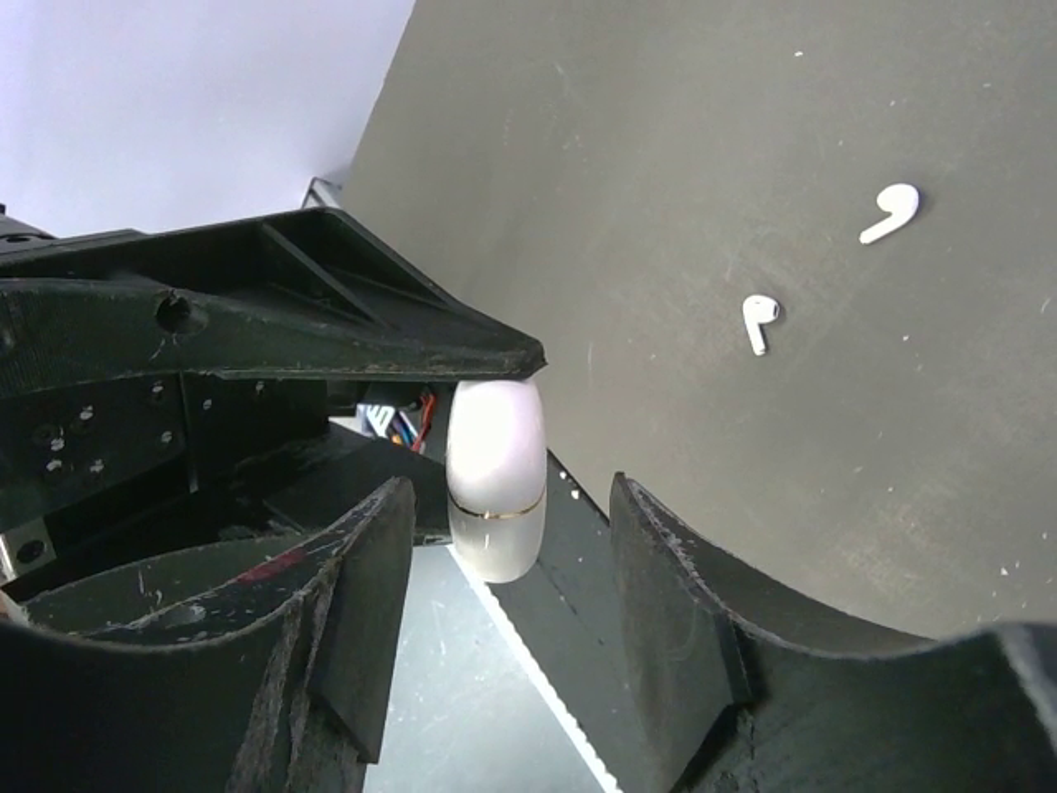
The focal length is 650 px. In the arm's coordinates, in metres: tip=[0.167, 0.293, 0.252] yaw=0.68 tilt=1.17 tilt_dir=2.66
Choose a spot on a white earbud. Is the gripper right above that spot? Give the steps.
White earbud: pixel (762, 309)
Going straight down, the gripper lands at: (512, 489)
Gap right in the image ≈ -0.034 m (measured in the arm's xy plane; from this camera angle, the point appears right of the landing spot)
Gap up in the image ≈ 0.097 m
Image right, in the arm's axes = (cos(yaw), sin(yaw)) = (cos(0.68), sin(0.68)) = (0.778, 0.629)
Image up, in the arm's axes = (-sin(yaw), cos(yaw)) = (-0.629, 0.778)
Move = gap right * image right + gap up * image up = -0.034 * (0.778, 0.629) + 0.097 * (-0.629, 0.778) = (-0.087, 0.054) m
Goal = tip + move = (0.167, 0.293) + (-0.087, 0.054) = (0.080, 0.347) m
Length of the move = sqrt((-0.087)^2 + 0.054^2) = 0.102 m
Lined up (within 0.02 m)? 0.102 >= 0.02, so no
